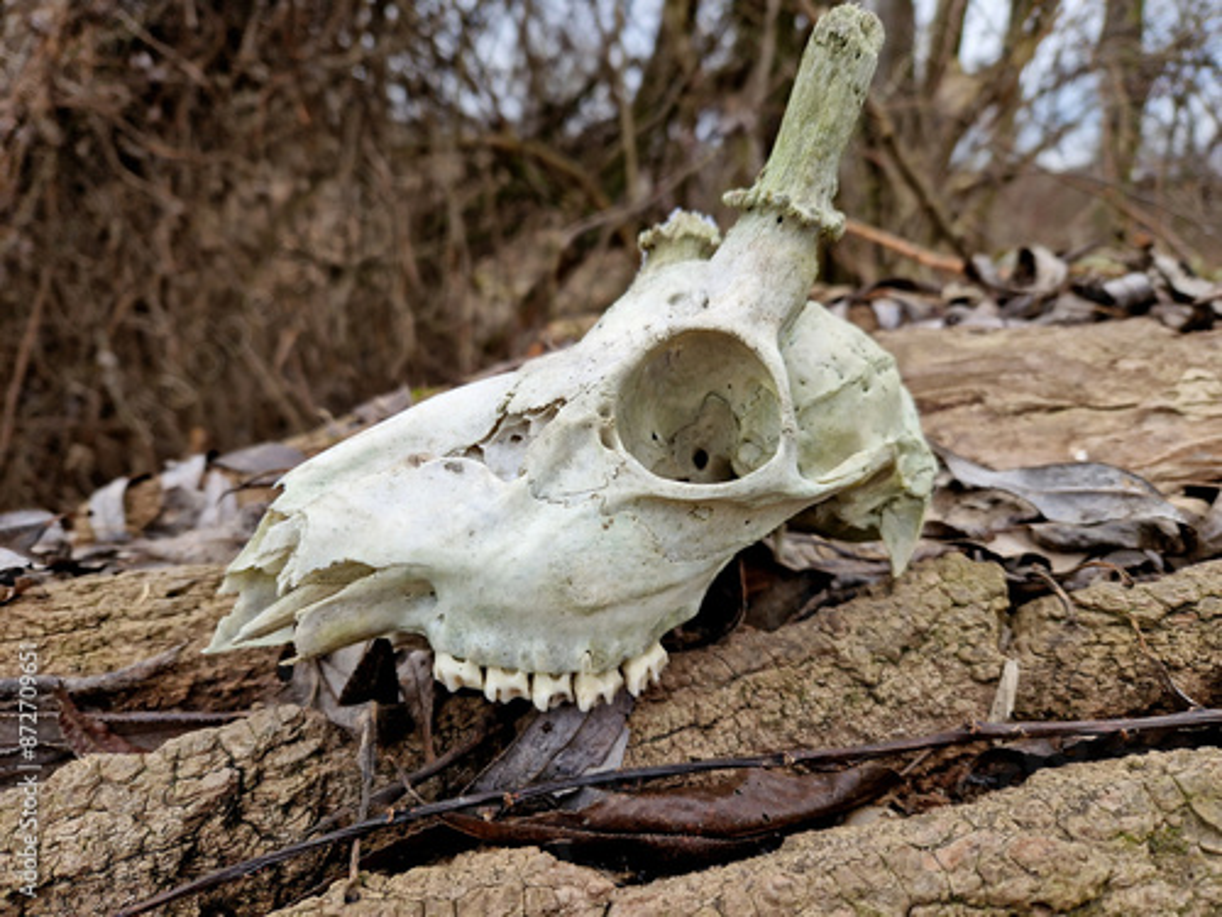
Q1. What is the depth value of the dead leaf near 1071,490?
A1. 337 mm

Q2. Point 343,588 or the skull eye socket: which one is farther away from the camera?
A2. the skull eye socket

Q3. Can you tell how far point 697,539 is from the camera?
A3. 250 mm

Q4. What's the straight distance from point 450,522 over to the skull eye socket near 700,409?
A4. 77 mm

